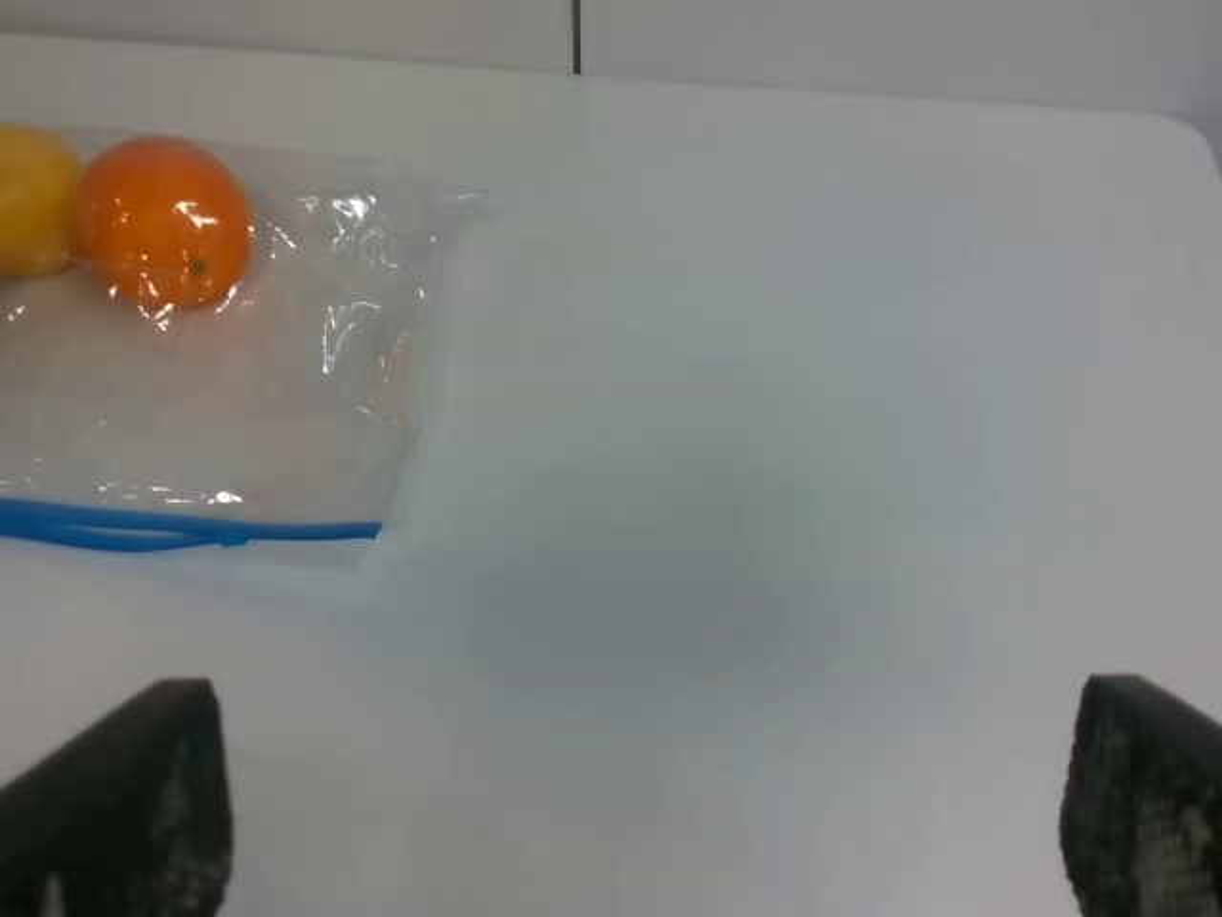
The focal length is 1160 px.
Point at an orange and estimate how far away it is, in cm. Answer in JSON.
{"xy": [159, 214], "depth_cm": 50.4}
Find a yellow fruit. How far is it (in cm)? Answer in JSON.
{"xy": [41, 167], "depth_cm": 52.3}
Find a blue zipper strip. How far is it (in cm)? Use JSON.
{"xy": [52, 524], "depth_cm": 47.4}
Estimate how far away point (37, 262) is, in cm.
52.9
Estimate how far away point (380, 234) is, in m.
0.592
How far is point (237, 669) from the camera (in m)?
0.439
